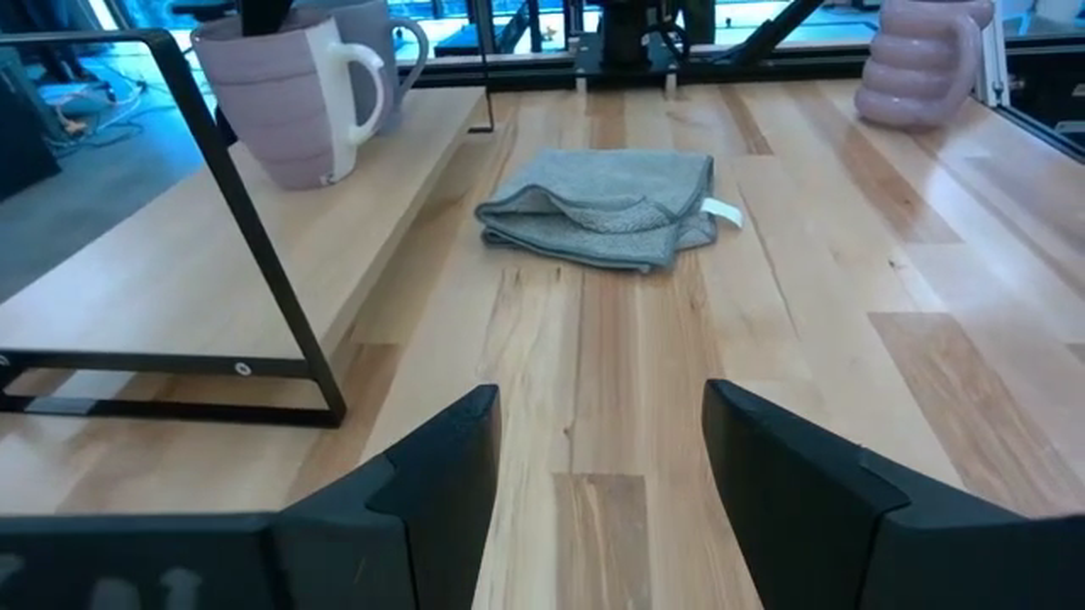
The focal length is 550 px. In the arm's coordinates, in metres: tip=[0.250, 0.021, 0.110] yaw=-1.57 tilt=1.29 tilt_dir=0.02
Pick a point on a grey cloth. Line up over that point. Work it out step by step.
Grey cloth: at (597, 209)
Spot straight below the gripper: below the image
Offset right in the image ≈ 0.019 m
Offset up in the image ≈ 0.280 m
Image right, in the arm's axes = (cos(yaw), sin(yaw)) = (cos(-1.57), sin(-1.57)) = (0.001, -1.000)
Image up, in the arm's axes = (-sin(yaw), cos(yaw)) = (1.000, 0.001)
Move = offset right × image right + offset up × image up = 0.019 × (0.001, -1.000) + 0.280 × (1.000, 0.001) = (0.280, -0.019) m
Goal = tip + move = (0.250, 0.021) + (0.280, -0.019) = (0.530, 0.002) m
Distance to move = √(0.280² + (-0.019)²) = 0.281 m
Lined up before moving (within 0.02 m)? 0.281 ≥ 0.02, so no
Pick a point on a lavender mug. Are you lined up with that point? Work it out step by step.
Lavender mug: at (277, 75)
Spot straight below the gripper: below the image
Offset right in the image ≈ -0.174 m
Offset up in the image ≈ 0.270 m
Image right, in the arm's axes = (cos(yaw), sin(yaw)) = (cos(-1.57), sin(-1.57)) = (0.001, -1.000)
Image up, in the arm's axes = (-sin(yaw), cos(yaw)) = (1.000, 0.001)
Move = offset right × image right + offset up × image up = -0.174 × (0.001, -1.000) + 0.270 × (1.000, 0.001) = (0.270, 0.174) m
Goal = tip + move = (0.250, 0.021) + (0.270, 0.174) = (0.520, 0.195) m
Distance to move = √(0.270² + 0.174²) = 0.321 m
Lined up (within 0.02 m)? 0.321 ≥ 0.02, so no
